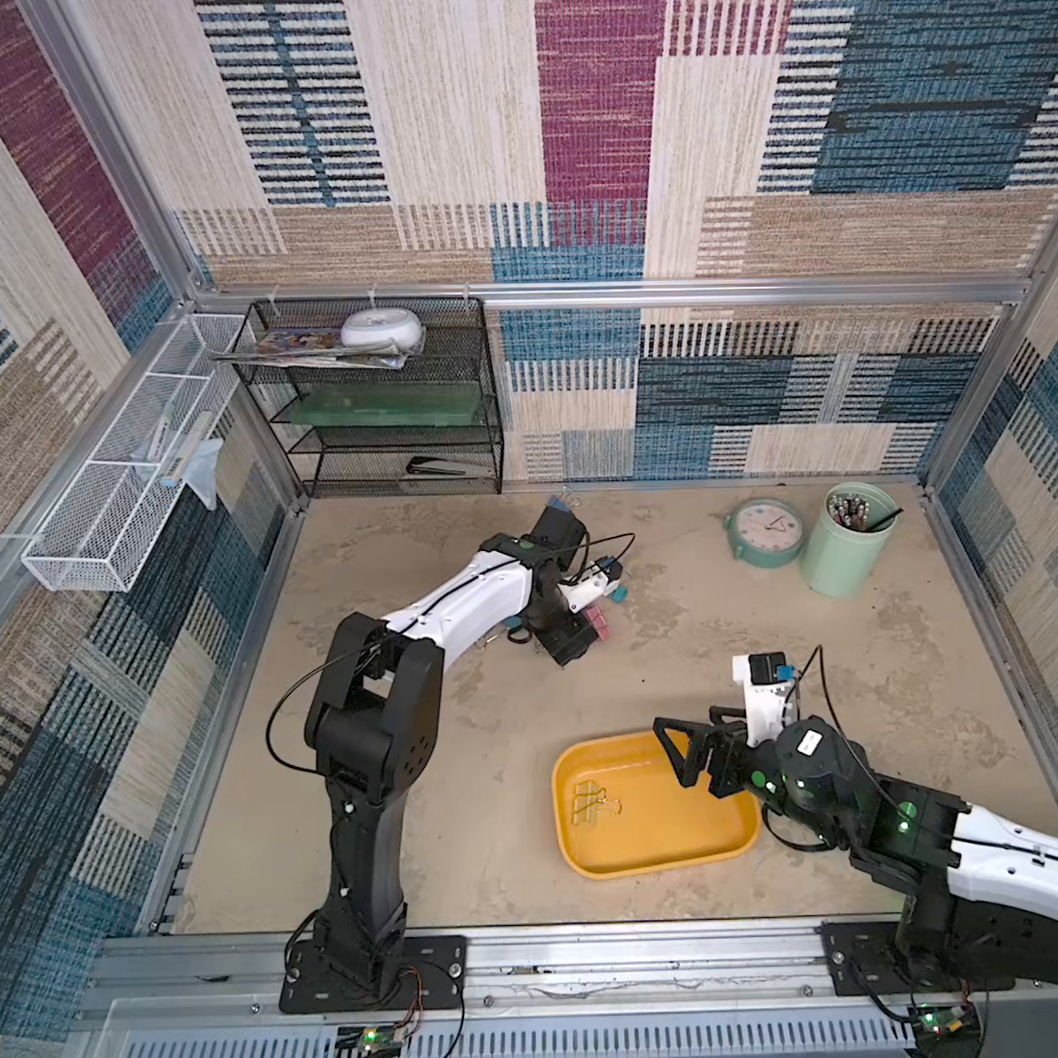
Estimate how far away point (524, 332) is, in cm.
102.7
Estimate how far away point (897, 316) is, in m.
1.018
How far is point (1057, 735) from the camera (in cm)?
96.2
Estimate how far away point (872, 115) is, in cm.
79.8
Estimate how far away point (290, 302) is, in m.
0.937
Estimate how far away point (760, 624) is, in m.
1.045
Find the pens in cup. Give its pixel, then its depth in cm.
(854, 513), 95.1 cm
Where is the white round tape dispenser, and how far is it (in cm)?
(373, 330), 91.0 cm
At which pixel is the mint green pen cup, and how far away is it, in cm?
(840, 562), 103.3 cm
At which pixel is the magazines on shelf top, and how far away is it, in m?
(314, 346), 0.933 m
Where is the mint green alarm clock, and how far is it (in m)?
(760, 532), 1.125 m
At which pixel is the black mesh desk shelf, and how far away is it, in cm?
(393, 397), 109.3 cm
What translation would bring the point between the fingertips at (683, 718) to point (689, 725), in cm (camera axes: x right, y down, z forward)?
-0.6, -1.5, -8.8
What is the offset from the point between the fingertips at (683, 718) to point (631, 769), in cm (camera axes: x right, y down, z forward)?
-5.0, 10.2, 13.5
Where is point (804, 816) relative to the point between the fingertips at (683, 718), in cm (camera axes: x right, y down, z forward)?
9.1, 5.4, -14.4
